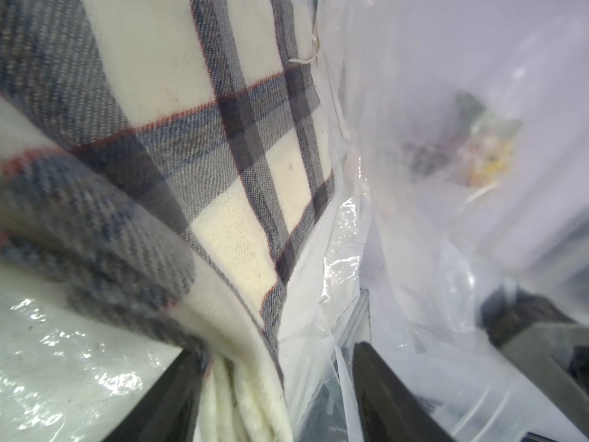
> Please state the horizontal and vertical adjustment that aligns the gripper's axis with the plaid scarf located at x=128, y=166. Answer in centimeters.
The sideways and vertical offset from the gripper's axis to the plaid scarf located at x=128, y=166 is 7.1 centimeters to the left and 5.3 centimeters up.
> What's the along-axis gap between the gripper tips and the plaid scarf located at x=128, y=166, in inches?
Close to 2.0 inches.
